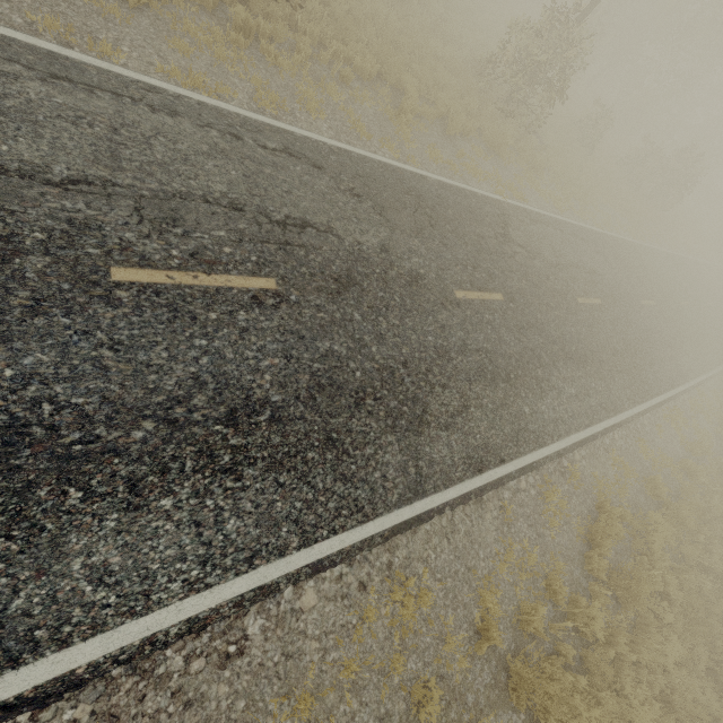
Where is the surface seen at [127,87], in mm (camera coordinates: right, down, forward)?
(-3455, -4038, 5328)

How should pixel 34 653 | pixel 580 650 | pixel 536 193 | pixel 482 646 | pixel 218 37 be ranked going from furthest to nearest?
pixel 536 193 → pixel 218 37 → pixel 580 650 → pixel 482 646 → pixel 34 653

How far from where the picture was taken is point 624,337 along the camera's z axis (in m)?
12.2

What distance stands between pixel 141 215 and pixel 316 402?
3.29m

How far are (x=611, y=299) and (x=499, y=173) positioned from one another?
598cm

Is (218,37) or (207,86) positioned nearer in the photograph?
(207,86)

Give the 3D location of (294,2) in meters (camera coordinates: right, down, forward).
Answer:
(-1.63, -8.72, 8.79)

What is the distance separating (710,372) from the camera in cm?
1681

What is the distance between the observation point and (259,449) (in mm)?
4359

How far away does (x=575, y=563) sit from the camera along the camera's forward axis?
7043 mm

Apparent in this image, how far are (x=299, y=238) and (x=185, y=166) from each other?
1.88m

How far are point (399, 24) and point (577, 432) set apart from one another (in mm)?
13716

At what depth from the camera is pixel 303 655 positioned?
4.02 metres

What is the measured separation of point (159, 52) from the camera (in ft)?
20.2

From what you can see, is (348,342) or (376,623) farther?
(348,342)

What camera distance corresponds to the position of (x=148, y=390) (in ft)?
12.9

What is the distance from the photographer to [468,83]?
13.4 m

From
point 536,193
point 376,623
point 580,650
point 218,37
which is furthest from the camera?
point 536,193

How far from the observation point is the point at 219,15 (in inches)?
293

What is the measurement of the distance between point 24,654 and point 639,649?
9317 mm

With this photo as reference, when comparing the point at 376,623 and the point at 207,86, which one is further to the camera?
the point at 207,86

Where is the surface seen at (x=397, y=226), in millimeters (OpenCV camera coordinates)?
(743, -2817, 7543)

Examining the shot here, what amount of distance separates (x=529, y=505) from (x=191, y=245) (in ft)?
23.9
